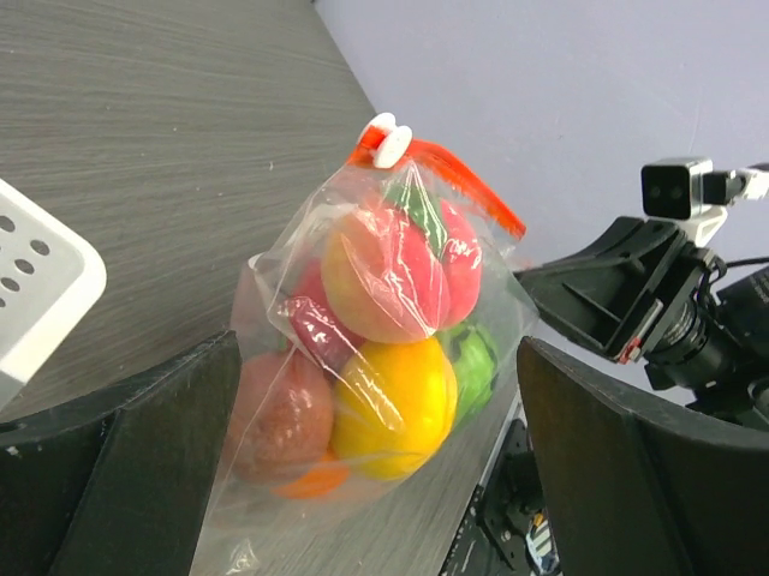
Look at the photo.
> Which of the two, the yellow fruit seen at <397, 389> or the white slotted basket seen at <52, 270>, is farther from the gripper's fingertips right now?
the white slotted basket
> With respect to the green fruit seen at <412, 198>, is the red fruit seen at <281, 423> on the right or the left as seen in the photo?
left
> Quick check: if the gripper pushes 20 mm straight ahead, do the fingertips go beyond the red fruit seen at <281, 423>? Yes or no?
yes
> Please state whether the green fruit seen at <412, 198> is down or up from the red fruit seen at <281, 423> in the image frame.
up
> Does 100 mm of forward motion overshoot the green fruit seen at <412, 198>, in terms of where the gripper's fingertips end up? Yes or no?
yes
